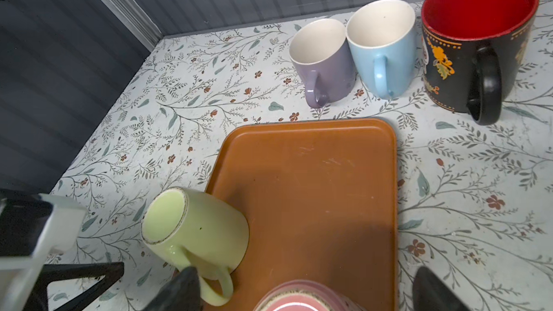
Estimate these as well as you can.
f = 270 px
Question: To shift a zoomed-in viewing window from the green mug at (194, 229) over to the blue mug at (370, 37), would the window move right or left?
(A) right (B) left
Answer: A

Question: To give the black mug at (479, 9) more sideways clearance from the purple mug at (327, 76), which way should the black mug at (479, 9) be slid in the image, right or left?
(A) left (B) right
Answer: B

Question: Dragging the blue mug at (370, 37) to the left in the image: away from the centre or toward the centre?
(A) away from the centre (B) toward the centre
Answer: B

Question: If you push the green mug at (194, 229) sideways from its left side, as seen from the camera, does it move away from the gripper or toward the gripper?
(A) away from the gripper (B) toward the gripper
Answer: B

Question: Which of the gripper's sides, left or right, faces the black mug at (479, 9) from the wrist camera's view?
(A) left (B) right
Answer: B

